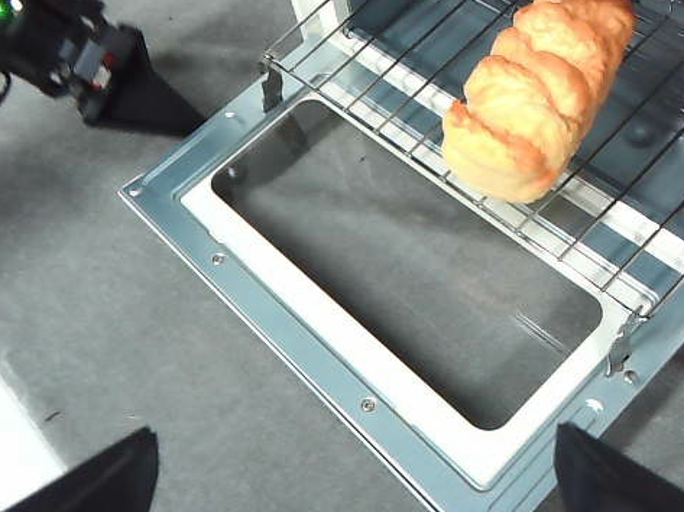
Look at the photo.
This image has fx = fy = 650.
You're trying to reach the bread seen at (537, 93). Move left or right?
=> Right
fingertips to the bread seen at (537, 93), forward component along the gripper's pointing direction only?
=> About 181 mm
